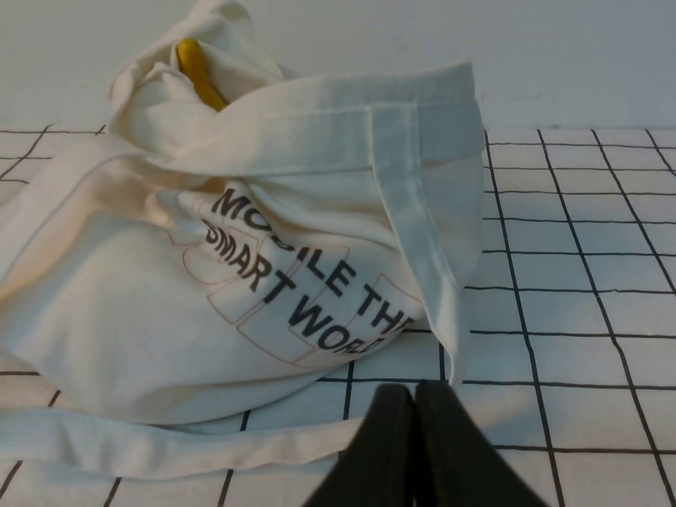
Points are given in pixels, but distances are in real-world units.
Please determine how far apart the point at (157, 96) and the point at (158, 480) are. That's roughly 0.179m.
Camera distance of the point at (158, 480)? Its depth is about 0.273m.
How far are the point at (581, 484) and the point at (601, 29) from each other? Looks like 0.457m.
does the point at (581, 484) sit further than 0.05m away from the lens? yes
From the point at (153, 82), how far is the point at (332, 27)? approx 0.198m
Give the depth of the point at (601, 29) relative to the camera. Its depth is about 0.474m.
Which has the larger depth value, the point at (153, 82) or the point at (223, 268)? My answer is the point at (153, 82).
